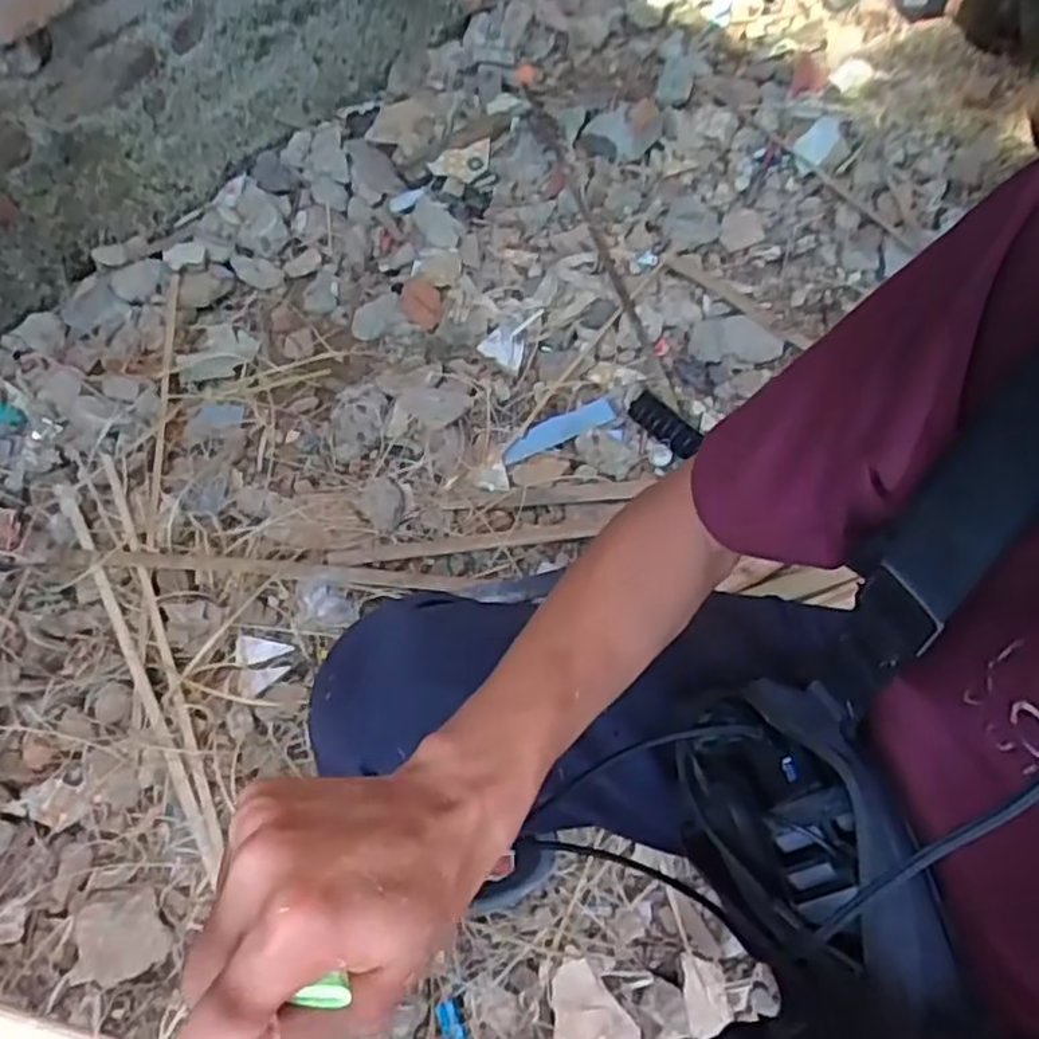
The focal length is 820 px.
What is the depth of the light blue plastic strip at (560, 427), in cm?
122.5
